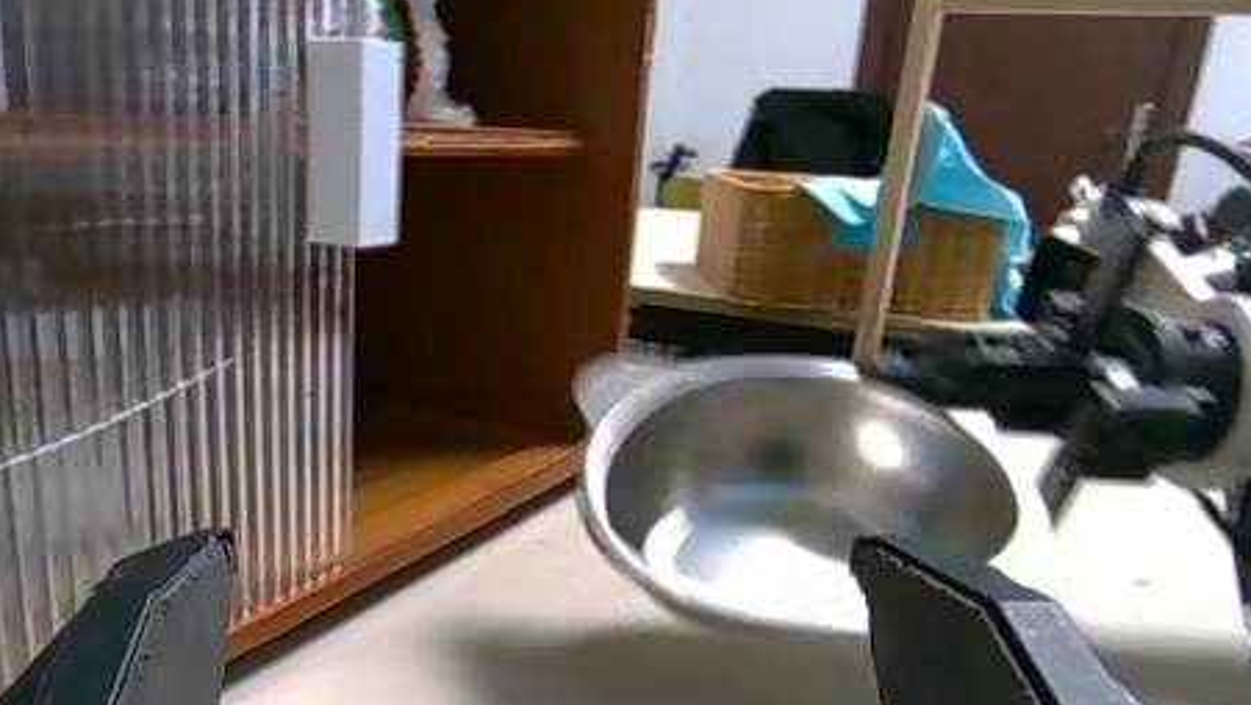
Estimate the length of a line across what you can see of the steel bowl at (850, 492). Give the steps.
Real size: about 13.8 cm
Edge pixels: (581, 492), (1013, 492)
Size in the image = 1013 - 581 = 432 px
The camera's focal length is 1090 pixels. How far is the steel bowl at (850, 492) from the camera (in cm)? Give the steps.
Depth = focal length * real size / size in the image = 1090 * 13.8 / 432 = 34.8 cm
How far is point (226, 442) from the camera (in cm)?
32.8
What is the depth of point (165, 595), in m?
0.089
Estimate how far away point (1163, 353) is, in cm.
35.6
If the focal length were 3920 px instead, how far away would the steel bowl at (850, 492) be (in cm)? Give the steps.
Depth = focal length * real size / size in the image = 3920 * 13.8 / 432 = 125.2 cm
